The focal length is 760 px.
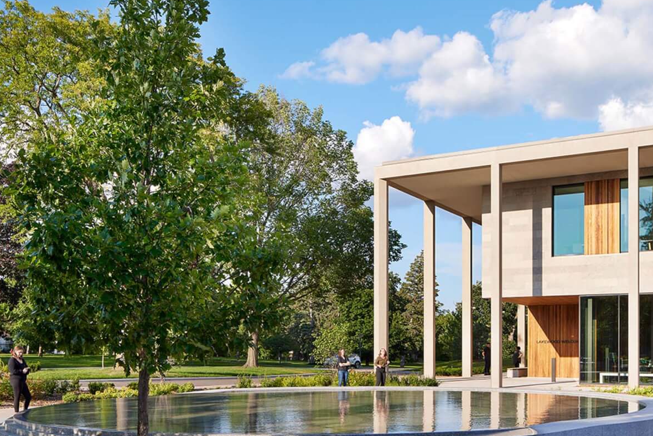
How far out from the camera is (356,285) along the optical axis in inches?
1941

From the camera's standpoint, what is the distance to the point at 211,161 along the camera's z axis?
849cm

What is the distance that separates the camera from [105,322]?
308 inches

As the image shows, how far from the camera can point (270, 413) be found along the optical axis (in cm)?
1653

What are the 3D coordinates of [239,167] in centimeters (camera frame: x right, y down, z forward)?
(-97, -55, 847)

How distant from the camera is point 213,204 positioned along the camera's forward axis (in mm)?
8292

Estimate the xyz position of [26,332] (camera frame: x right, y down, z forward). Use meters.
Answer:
(-3.16, 1.20, 7.83)

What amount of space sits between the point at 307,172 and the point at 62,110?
1708 centimetres

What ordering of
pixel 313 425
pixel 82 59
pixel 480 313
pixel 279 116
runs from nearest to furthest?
pixel 313 425
pixel 82 59
pixel 279 116
pixel 480 313

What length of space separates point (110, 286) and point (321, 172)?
1495 inches

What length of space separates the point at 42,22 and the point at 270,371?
74.8ft

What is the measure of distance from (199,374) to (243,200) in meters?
31.6

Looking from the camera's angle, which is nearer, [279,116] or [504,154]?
[504,154]

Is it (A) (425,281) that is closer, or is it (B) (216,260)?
(B) (216,260)

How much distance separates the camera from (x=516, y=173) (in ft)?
106

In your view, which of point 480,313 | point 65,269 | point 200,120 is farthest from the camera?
point 480,313

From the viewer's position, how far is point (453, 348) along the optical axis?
5470 centimetres

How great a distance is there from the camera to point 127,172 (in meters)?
8.16

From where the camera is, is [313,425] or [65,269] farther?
[313,425]

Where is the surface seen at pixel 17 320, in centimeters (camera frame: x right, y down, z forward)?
(-336, 111, 808)

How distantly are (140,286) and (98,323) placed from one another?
59 cm

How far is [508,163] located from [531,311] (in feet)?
30.5

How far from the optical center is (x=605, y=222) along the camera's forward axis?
3161 cm
